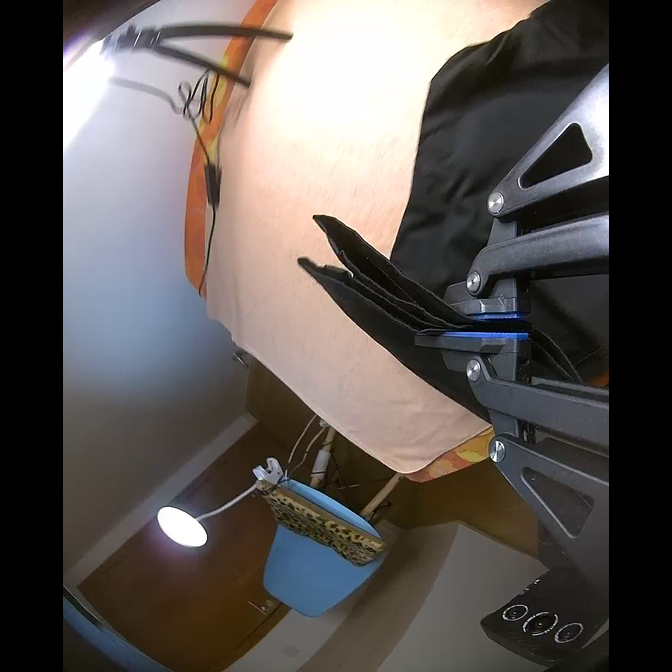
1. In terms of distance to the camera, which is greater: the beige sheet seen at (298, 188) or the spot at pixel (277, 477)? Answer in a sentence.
Looking at the beige sheet seen at (298, 188) and the spot at pixel (277, 477), the one further back is the spot at pixel (277, 477).
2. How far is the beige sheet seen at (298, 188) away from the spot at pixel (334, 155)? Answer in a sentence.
In the real scene, the beige sheet seen at (298, 188) and the spot at pixel (334, 155) are separated by 2.2 inches, point to point.
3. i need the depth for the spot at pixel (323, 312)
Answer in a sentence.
From the lens, the spot at pixel (323, 312) is about 12.0 inches away.
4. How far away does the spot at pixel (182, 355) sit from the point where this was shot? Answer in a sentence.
The estimated depth of the spot at pixel (182, 355) from the camera is 25.3 inches.
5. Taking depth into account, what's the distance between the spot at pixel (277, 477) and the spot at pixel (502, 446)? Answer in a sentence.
Going straight from the spot at pixel (277, 477) to the spot at pixel (502, 446) covers 26.9 inches.
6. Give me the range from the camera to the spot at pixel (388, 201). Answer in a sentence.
From the look of it, the spot at pixel (388, 201) is 8.0 inches from the camera.
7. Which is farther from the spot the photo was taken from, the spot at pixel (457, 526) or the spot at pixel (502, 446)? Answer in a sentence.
Out of the spot at pixel (457, 526) and the spot at pixel (502, 446), the one further from the camera is the spot at pixel (457, 526).
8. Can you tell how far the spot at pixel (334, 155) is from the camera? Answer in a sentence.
The distance from the camera to the spot at pixel (334, 155) is 8.0 inches.
